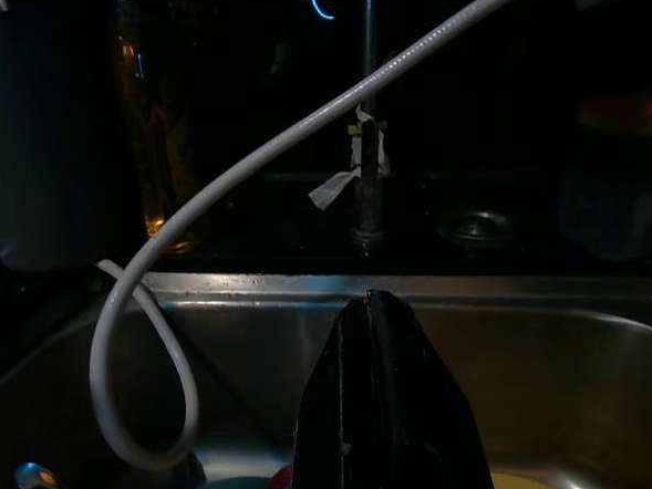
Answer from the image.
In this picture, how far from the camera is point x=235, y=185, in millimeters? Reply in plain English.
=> Relative to the camera, point x=235, y=185 sits at a depth of 295 mm.
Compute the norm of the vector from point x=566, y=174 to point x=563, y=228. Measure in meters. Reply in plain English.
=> Measured point to point, point x=566, y=174 and point x=563, y=228 are 0.050 m apart.
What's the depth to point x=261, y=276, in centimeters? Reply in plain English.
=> From the lens, point x=261, y=276 is about 41.3 cm away.
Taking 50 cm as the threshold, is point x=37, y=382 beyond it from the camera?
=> no
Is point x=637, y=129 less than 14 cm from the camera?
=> no
